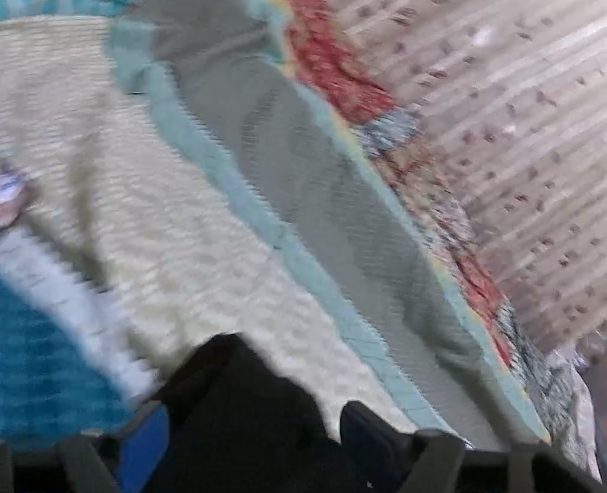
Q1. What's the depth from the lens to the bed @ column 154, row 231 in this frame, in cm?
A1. Estimated at 33.8 centimetres.

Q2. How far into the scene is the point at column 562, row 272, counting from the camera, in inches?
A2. 58.9 inches from the camera.

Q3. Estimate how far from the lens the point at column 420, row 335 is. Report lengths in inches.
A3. I'd say 30.7 inches.

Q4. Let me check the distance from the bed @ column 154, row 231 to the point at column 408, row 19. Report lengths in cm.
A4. Roughly 124.6 centimetres in a straight line.

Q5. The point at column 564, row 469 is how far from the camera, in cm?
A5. Roughly 7.2 centimetres from the viewpoint.

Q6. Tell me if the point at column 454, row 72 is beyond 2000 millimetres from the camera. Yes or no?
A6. no

